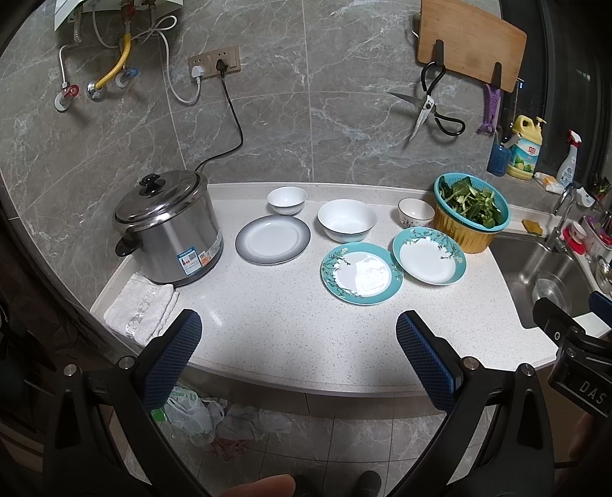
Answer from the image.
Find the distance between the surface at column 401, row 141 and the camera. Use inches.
31.3 in
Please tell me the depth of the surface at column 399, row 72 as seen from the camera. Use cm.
61.2 cm
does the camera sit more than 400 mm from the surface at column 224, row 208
yep
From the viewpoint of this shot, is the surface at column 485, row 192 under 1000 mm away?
yep
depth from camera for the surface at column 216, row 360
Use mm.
521 mm
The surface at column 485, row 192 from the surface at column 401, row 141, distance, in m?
0.389 m
